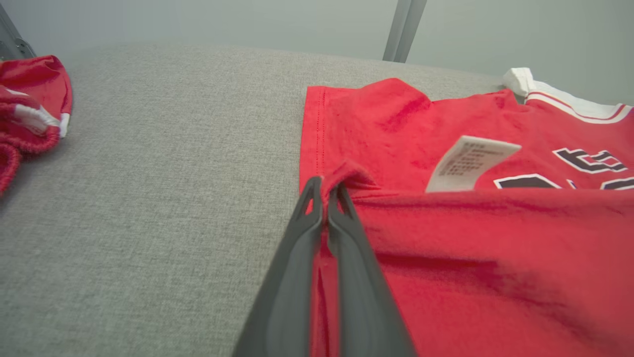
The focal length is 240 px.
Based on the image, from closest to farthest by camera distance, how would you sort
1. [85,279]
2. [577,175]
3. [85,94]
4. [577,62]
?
[85,279] < [577,175] < [85,94] < [577,62]

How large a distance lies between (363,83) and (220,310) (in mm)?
236

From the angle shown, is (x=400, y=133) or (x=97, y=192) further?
(x=400, y=133)

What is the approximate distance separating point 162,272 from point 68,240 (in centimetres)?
5.6

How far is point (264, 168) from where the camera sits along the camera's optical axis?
16.2 centimetres

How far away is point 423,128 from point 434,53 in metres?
0.559

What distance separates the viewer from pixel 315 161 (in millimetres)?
170

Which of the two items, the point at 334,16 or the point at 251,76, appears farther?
the point at 334,16

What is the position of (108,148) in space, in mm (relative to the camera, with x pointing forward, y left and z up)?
(163, 143, 16)

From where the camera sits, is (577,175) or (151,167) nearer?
(151,167)

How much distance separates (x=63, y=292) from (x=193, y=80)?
0.191 m

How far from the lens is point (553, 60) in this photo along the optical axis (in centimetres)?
65.8

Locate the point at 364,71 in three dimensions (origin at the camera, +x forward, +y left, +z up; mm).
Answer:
(280, -57, 116)

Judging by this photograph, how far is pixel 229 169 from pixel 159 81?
0.456 feet

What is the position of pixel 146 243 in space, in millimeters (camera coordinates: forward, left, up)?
(124, 87, -37)

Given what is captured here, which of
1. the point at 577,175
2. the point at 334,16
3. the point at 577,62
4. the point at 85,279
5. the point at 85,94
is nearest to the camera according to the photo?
the point at 85,279

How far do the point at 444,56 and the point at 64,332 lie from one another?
2.636 ft

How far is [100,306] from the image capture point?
10.4 centimetres

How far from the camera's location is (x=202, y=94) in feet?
0.703

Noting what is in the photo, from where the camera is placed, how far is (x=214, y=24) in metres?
0.545

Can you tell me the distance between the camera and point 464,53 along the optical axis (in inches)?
25.10

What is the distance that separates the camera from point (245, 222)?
0.136 metres

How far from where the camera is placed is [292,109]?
0.690 ft
